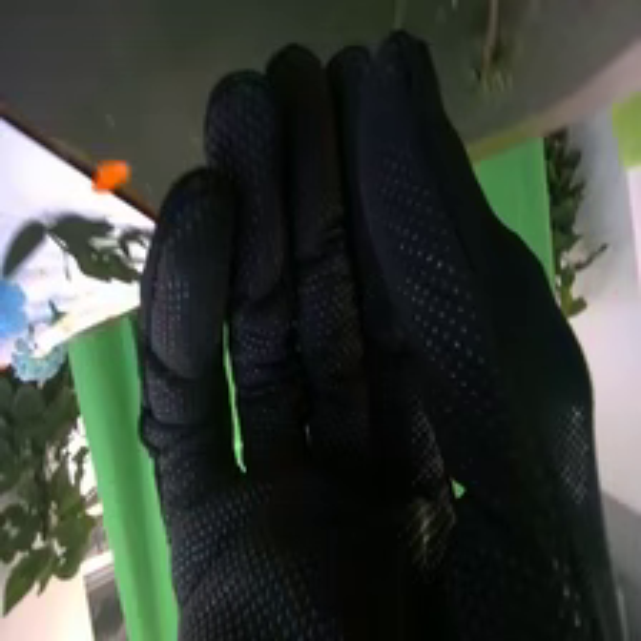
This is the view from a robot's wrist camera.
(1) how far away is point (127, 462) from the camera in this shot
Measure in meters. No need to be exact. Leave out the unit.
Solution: 1.33
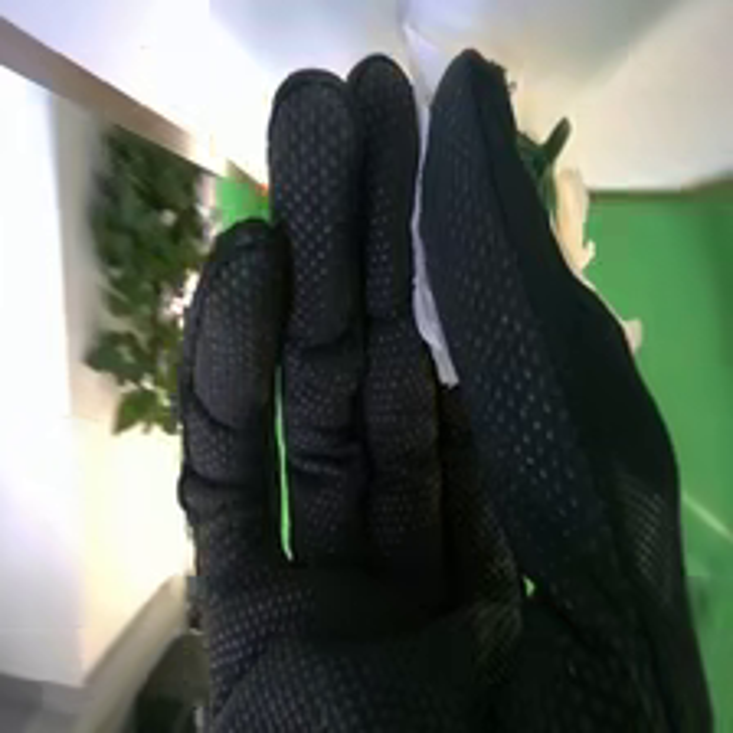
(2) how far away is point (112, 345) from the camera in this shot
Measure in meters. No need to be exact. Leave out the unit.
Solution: 2.71
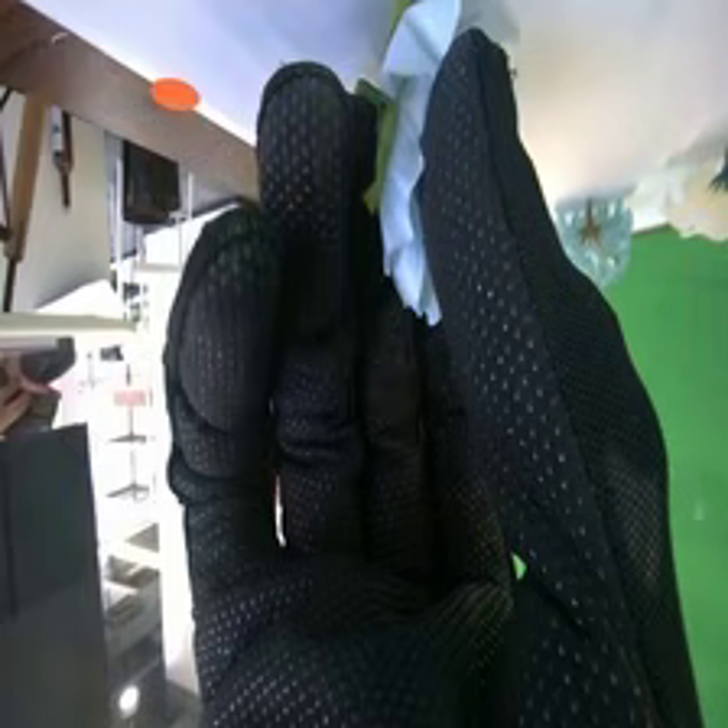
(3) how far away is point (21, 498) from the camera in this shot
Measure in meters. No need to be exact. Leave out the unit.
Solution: 0.62
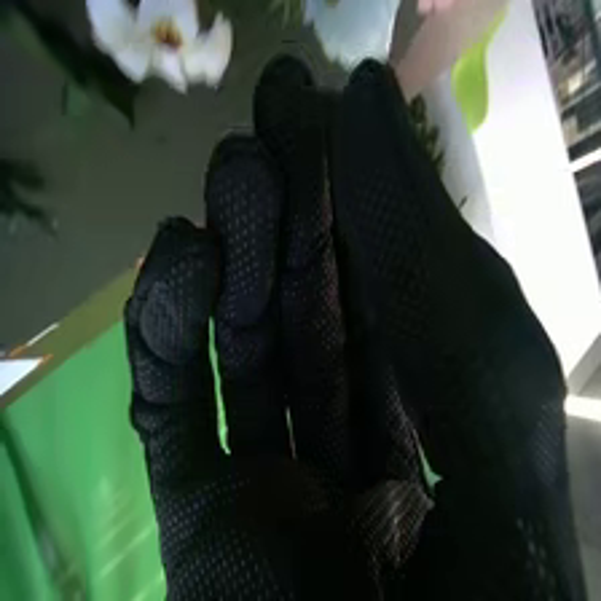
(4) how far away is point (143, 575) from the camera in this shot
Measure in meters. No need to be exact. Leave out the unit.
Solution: 1.15
